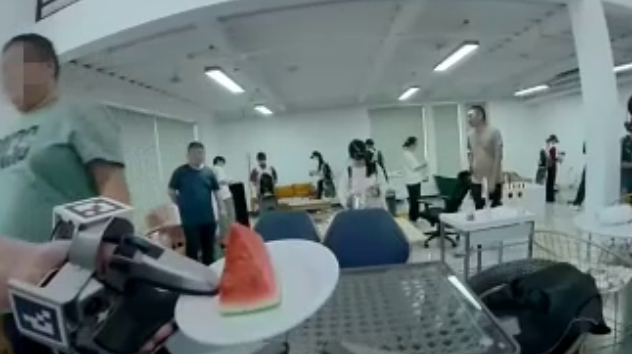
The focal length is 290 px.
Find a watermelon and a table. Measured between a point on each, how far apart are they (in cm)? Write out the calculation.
Watermelon: pixel (249, 266), depth ~ 24.6 cm
Table: pixel (407, 309), depth ~ 82.9 cm
Offset across the image ~ 43.4 cm
Depth offset = 82.9 - 24.6 = 58.3 cm
Straight-line distance = sqrt(offset across the image**2 + depth offset**2) = sqrt(43.4**2 + 58.3**2) = 72.7 cm
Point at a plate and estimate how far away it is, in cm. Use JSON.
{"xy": [306, 276], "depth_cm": 26.7}
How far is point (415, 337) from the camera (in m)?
0.69
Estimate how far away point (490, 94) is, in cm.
503.4
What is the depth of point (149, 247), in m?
0.27
